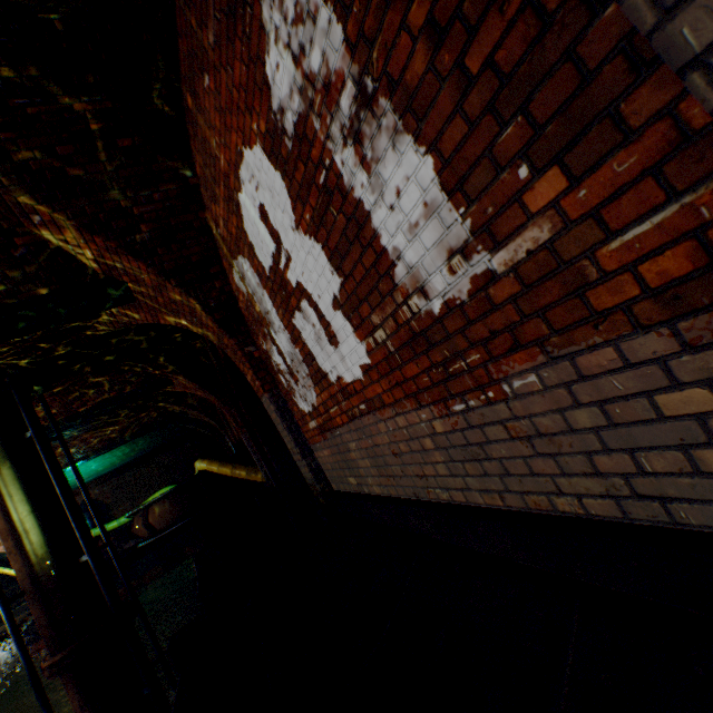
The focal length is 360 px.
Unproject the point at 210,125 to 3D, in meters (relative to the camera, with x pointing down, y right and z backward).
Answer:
(-1.96, -1.24, -3.03)

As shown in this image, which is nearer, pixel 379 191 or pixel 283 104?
pixel 379 191

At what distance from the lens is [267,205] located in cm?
274

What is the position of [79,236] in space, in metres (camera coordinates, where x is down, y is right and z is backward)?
(-1.24, -2.87, -3.69)

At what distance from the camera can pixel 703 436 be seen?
1011mm

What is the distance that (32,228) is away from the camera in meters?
3.53

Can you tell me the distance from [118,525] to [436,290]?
21023 mm

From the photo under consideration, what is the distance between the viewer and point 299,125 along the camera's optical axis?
6.50 feet

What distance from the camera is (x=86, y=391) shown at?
25.2ft

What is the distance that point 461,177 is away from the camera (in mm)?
1297

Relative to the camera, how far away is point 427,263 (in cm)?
162

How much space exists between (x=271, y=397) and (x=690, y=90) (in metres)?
4.57

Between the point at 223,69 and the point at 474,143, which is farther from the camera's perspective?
the point at 223,69

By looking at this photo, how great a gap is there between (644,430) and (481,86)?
1201 millimetres

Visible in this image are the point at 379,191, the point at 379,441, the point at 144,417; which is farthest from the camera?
the point at 144,417

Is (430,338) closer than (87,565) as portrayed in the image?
Yes

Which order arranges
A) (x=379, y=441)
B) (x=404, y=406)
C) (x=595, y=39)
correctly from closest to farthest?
1. (x=595, y=39)
2. (x=404, y=406)
3. (x=379, y=441)

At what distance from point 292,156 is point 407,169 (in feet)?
3.31

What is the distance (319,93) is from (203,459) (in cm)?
1210

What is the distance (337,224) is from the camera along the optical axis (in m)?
2.08

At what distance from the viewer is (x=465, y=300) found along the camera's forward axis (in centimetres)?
152

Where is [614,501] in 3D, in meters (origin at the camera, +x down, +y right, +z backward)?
(0.54, 0.97, -1.33)

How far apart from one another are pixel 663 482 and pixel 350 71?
6.41 feet
